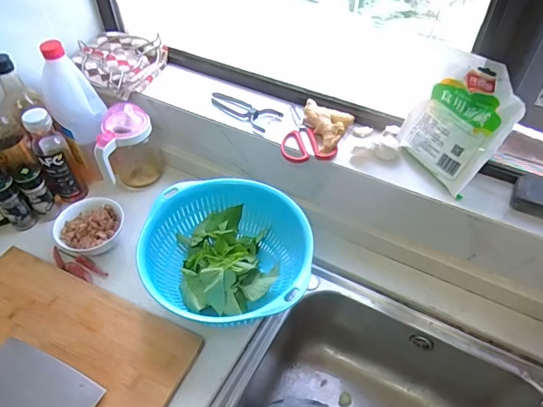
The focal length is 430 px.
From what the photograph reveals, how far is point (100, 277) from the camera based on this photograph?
698mm

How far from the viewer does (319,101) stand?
73.6 centimetres

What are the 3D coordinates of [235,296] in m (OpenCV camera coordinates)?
(-0.053, 0.138, 0.635)

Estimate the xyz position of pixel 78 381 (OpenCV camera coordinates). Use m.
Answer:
(-0.255, 0.235, 0.562)

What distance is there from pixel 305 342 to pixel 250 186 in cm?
30.1

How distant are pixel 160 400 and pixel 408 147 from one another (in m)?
0.51

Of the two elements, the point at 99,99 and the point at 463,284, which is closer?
the point at 463,284

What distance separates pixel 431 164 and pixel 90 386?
56.0cm

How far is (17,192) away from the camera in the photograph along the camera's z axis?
71.8cm

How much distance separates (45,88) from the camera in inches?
30.05

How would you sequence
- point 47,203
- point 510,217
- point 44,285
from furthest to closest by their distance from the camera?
point 47,203
point 44,285
point 510,217

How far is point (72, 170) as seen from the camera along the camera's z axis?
0.81 metres

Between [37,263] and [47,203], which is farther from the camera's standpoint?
[47,203]

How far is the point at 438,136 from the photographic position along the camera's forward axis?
0.61m

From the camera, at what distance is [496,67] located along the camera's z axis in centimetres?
53.6

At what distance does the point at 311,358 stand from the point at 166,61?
0.64 meters

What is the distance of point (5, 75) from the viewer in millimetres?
698

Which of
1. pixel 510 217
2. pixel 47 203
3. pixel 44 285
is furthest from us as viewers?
pixel 47 203

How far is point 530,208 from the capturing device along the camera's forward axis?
59.9 centimetres

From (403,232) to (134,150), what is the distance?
0.52 meters

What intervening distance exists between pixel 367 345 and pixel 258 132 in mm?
427

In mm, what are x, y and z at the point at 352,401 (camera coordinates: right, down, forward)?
(146, 358, 771)

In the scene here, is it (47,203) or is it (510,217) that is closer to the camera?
(510,217)
